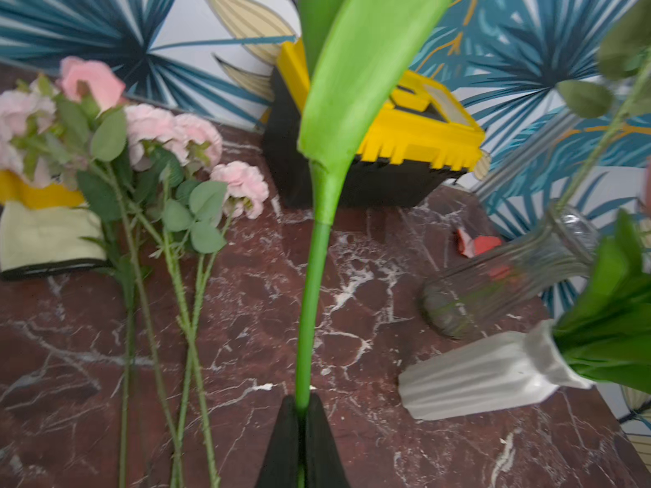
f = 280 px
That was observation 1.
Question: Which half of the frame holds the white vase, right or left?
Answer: right

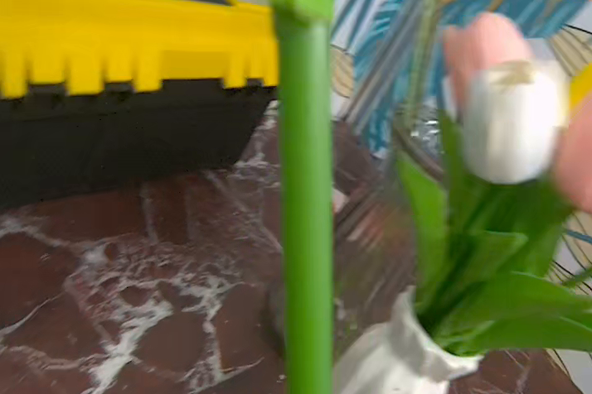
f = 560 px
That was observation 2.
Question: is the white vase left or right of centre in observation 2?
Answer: right

